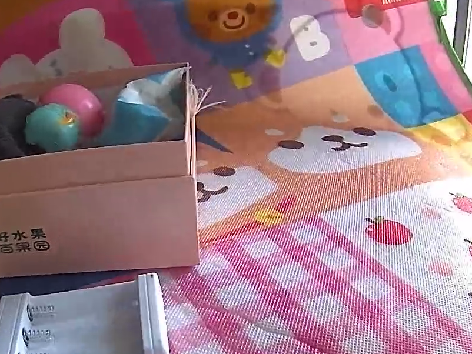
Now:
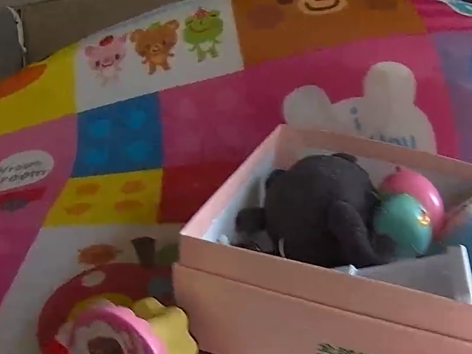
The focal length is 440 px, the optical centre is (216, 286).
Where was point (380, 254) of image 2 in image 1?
hidden
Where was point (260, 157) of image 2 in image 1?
out of view
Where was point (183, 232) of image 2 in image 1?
out of view
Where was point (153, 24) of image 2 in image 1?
out of view
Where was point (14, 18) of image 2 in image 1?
out of view
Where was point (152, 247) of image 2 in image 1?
out of view
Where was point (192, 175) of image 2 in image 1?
out of view
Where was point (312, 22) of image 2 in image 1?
out of view
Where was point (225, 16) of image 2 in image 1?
out of view
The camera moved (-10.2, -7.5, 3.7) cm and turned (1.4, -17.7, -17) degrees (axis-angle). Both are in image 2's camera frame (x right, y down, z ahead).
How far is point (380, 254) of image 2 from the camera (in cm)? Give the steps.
Match in image 1: hidden, so can't triangulate
Depth by eye ≈ 24.0 cm
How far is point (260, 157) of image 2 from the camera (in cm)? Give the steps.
Match in image 1: out of view, so can't triangulate
Depth by eye ≈ 29.6 cm
